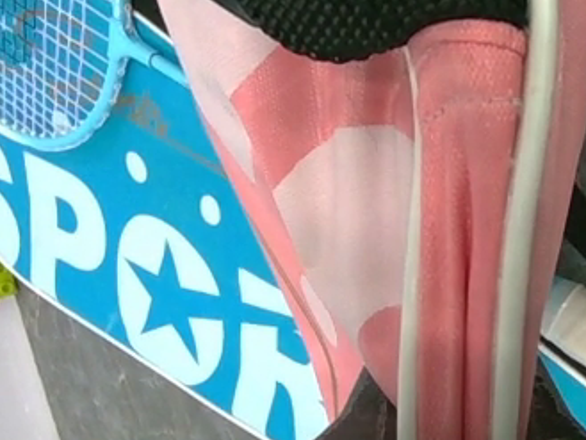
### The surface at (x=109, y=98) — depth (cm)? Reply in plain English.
Roughly 43.0 cm from the viewpoint.

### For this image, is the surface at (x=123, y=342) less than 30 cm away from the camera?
no

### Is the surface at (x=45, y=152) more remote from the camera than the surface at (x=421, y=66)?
yes

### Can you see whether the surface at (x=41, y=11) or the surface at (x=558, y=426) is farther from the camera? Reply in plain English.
I'd go with the surface at (x=41, y=11).

